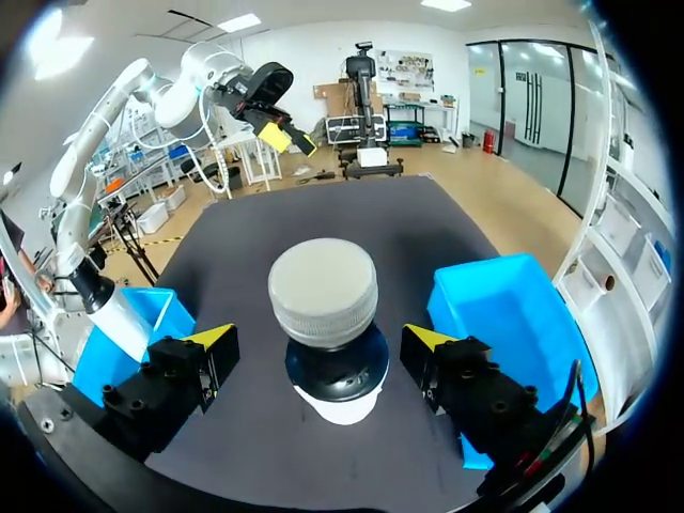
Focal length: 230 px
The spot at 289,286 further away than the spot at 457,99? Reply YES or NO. NO
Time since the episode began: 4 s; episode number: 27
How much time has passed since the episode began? 4 s
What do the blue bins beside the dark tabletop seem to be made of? Plastic
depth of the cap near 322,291 73 mm
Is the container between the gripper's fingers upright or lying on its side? It is standing upright.
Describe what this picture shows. A wrist-camera view of a robot workspace shows a gripper with yellow-tipped fingers around a white-lidded dark bottle on a dark table, with blue bins at the sides and a white robot arm in a lab behind.
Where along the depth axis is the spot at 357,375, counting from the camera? 97 mm
